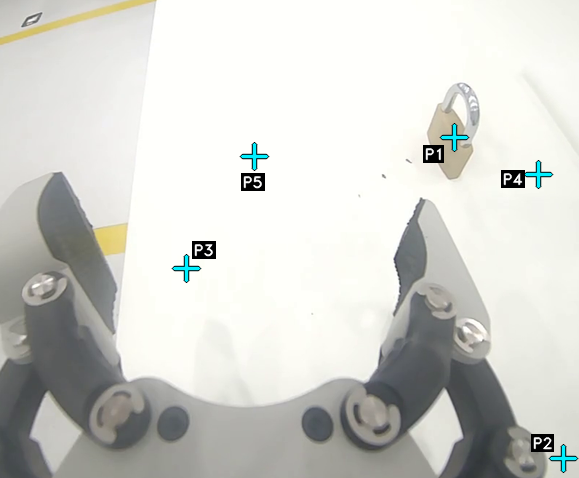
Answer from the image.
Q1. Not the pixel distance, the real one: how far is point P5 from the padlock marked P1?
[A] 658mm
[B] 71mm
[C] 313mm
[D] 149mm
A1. [D]

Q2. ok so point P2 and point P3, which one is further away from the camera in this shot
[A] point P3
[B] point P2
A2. [A]

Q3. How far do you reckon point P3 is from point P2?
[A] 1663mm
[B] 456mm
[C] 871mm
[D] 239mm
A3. [D]

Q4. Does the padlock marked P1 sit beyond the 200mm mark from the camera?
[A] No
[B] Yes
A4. [B]

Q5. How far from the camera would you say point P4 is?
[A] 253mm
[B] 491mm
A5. [A]

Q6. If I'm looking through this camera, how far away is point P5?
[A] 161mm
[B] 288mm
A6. [B]

